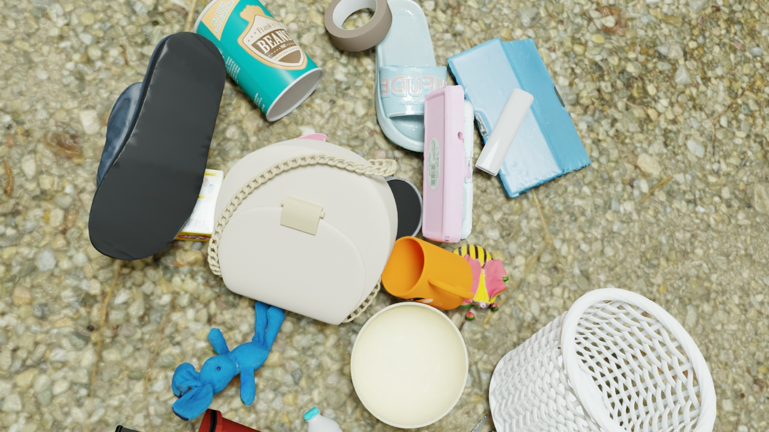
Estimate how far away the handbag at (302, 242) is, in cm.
66.8
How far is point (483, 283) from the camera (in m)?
0.750
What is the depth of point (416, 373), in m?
0.672
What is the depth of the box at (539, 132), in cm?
83.4
